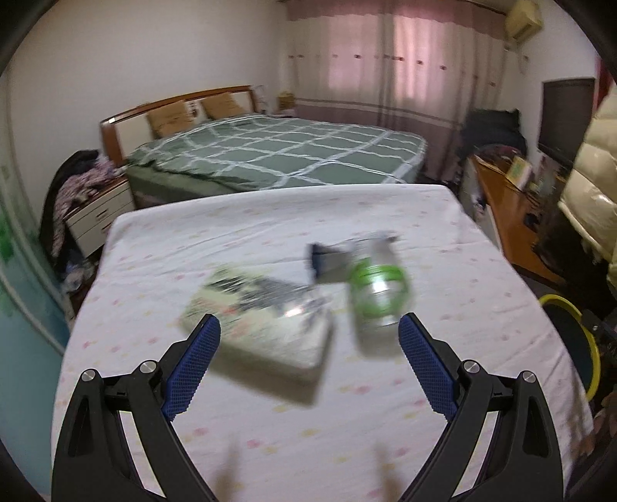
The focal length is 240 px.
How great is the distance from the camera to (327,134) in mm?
1637

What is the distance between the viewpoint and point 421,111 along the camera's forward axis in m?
2.17

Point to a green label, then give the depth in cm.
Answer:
(380, 292), 18.0 cm

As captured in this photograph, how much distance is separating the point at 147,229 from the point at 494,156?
215.4 centimetres

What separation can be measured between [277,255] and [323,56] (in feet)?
10.87

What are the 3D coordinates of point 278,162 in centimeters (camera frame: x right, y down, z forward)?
(-13.6, -44.8, 109.5)

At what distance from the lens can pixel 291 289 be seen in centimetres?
19.6

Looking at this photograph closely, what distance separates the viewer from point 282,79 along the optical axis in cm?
278.1

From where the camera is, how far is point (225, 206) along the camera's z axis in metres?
0.33

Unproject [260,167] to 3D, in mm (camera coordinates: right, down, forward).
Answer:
(-213, -404, 1036)

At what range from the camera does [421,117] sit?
2.21 metres

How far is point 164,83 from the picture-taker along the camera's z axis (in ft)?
5.04

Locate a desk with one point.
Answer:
[514, 222]

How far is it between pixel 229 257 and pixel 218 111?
8.090 feet

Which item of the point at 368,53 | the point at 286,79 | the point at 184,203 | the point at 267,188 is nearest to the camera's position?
the point at 184,203

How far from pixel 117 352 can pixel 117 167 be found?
81.95 inches

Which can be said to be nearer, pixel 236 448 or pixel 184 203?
pixel 236 448

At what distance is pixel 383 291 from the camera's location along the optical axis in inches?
7.07

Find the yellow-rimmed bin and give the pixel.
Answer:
(579, 340)

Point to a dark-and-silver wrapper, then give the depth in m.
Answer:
[328, 259], 0.242 m

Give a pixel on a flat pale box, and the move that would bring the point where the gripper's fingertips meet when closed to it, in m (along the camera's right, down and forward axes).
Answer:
(262, 321), offset (-0.033, 0.016, 0.042)
